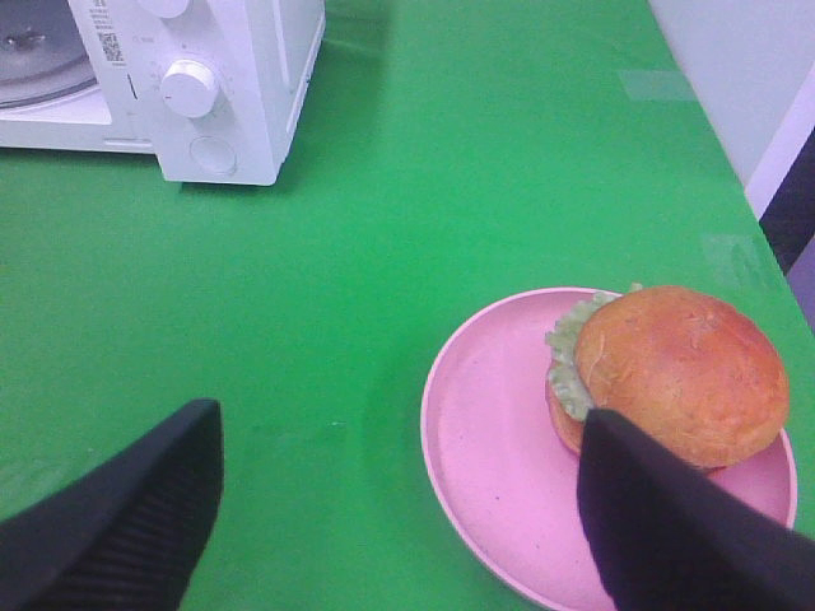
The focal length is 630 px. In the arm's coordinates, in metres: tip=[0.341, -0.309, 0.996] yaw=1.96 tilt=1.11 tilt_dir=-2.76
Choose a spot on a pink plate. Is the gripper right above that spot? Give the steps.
Pink plate: at (490, 446)
Going straight down, the gripper lands: below the image
Offset right in the image ≈ 0.059 m
Offset up in the image ≈ 0.127 m
Image right, in the arm's axes = (cos(yaw), sin(yaw)) = (cos(1.96), sin(1.96)) = (-0.379, 0.925)
Image up, in the arm's axes = (-sin(yaw), cos(yaw)) = (-0.925, -0.379)
Move = offset right × image right + offset up × image up = 0.059 × (-0.379, 0.925) + 0.127 × (-0.925, -0.379) = (-0.140, 0.006) m
New position = tip + move = (0.341, -0.309) + (-0.140, 0.006) = (0.201, -0.303) m
Distance to move = √((-0.140)² + 0.006²) = 0.140 m
Lined up (within 0.02 m)? 0.140 ≥ 0.02, so no
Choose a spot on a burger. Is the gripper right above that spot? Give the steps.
Burger: at (675, 369)
Going straight down, the gripper lands: below the image
Offset right in the image ≈ 0.137 m
Offset up in the image ≈ 0.120 m
Image right, in the arm's axes = (cos(yaw), sin(yaw)) = (cos(1.96), sin(1.96)) = (-0.379, 0.925)
Image up, in the arm's axes = (-sin(yaw), cos(yaw)) = (-0.925, -0.379)
Move = offset right × image right + offset up × image up = 0.137 × (-0.379, 0.925) + 0.120 × (-0.925, -0.379) = (-0.163, 0.081) m
New position = tip + move = (0.341, -0.309) + (-0.163, 0.081) = (0.178, -0.228) m
Distance to move = √((-0.163)² + 0.081²) = 0.182 m
Lined up (within 0.02 m)? 0.182 ≥ 0.02, so no
